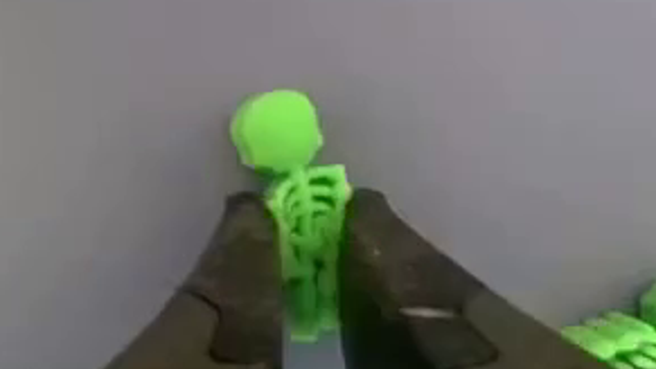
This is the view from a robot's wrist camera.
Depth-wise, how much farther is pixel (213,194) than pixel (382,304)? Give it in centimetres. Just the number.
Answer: 2.7
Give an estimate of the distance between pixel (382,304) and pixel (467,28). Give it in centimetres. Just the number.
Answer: 5.3
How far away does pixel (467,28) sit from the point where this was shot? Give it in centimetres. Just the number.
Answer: 11.3
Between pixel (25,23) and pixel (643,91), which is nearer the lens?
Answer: pixel (25,23)
